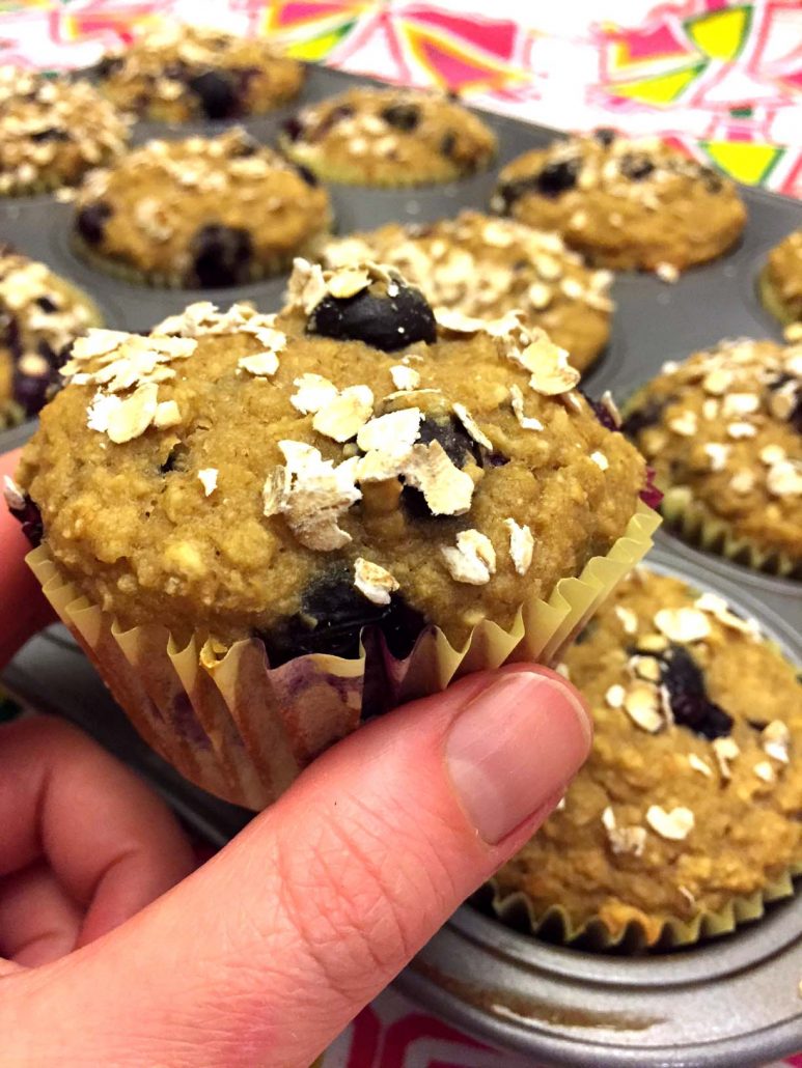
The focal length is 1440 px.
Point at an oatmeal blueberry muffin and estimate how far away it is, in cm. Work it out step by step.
Pixel: (320, 511)
Edge pixels: (42, 549), (640, 464)
Span in pixels = √((640 − 42)² + (549 − 464)²) = 604 px
True span ≈ 6.7 cm
Depth = focal length × true span / span in pixels = 1440 × 6.7 / 604 = 16.0 cm
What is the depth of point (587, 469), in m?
0.165
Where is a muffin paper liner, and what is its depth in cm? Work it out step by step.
Pixel: (309, 691)
Edge pixels: (120, 704), (647, 550)
Span in pixels = √((647 − 120)² + (704 − 550)²) = 549 px
True span ≈ 6.2 cm
Depth = focal length × true span / span in pixels = 1440 × 6.2 / 549 = 16.3 cm
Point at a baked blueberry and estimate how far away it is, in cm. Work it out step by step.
Pixel: (340, 621)
Edge pixels: (256, 635), (419, 613)
Span in pixels = √((419 − 256)² + (635 − 613)²) = 164 px
True span ≈ 1.7 cm
Depth = focal length × true span / span in pixels = 1440 × 1.7 / 164 = 14.9 cm
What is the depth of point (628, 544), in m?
0.169
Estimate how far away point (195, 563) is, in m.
0.151
